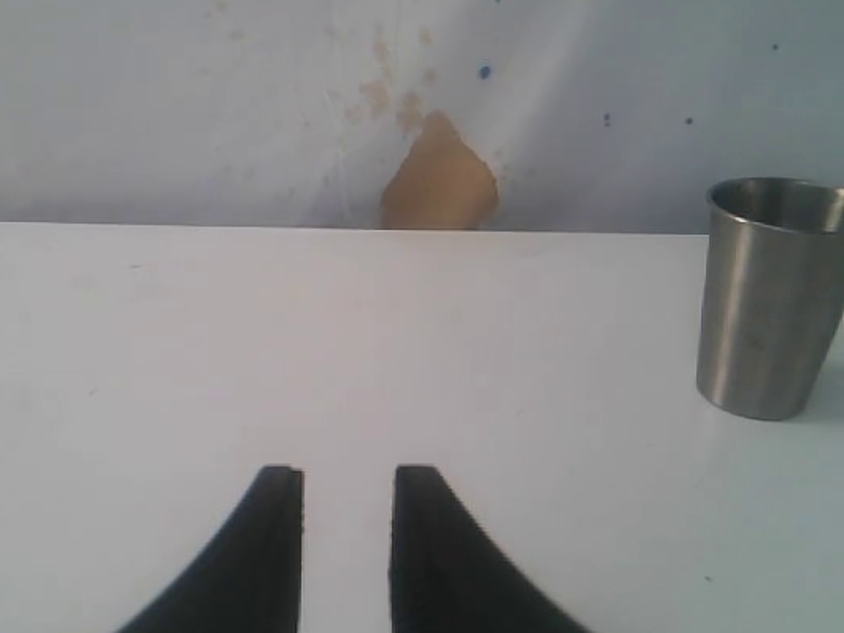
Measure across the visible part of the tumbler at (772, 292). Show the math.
Real size ≈ 14.0 cm
Endpoints: (765, 419), (779, 178)
Size in pixels = √((779 - 765)² + (419 - 178)²) = 241 px
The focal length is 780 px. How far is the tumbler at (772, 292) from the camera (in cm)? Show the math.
Distance from the camera = focal length × real size / size in pixels = 780 × 14.0 / 241 = 45.3 cm
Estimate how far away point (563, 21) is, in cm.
65.3
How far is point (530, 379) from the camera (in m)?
0.492
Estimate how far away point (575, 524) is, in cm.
37.7
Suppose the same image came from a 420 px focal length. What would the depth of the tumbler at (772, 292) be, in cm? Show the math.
Distance from the camera = focal length × real size / size in pixels = 420 × 14.0 / 241 = 24.4 cm
